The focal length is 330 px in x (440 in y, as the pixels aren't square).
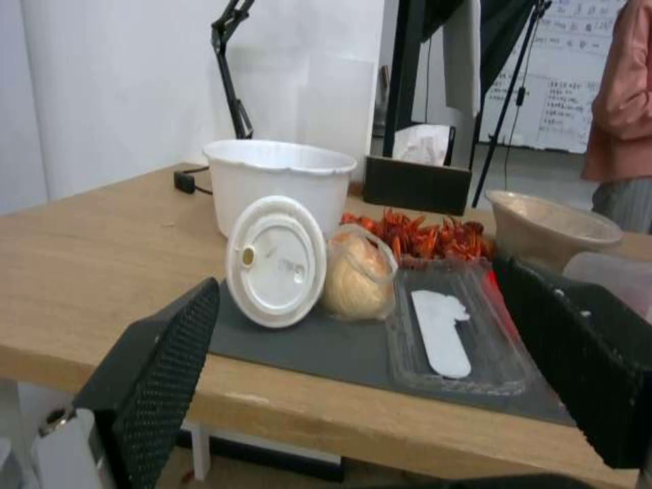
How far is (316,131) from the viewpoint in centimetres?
78.8

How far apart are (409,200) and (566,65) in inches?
91.11

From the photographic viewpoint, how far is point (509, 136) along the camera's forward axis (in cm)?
241.3

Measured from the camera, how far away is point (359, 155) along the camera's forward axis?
2.587 feet

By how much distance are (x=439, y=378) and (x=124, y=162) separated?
37.57 inches

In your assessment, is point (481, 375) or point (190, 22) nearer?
point (481, 375)

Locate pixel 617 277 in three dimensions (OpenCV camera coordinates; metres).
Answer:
(0.280, 0.019, 0.317)

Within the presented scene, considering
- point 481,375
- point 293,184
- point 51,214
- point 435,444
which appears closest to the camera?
point 435,444

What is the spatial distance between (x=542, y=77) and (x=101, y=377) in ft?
9.462

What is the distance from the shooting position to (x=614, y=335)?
7.6cm

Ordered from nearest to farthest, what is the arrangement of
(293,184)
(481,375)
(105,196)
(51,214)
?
(481,375) → (293,184) → (51,214) → (105,196)

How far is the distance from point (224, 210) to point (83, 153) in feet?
2.413

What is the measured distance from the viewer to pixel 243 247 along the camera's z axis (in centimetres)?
27.7

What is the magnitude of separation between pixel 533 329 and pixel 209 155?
1.334ft

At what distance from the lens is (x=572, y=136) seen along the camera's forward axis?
2.387 meters

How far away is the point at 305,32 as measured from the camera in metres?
0.767

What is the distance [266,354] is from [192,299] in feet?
0.609

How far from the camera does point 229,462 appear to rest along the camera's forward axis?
108.3cm

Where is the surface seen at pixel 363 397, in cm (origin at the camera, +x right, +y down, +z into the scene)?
(2.7, 8.1, 24.5)

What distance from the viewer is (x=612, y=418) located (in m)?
0.074

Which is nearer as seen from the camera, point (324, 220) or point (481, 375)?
point (481, 375)

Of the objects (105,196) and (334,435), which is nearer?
(334,435)

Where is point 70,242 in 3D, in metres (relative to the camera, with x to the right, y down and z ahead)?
(-0.326, -0.009, 0.416)
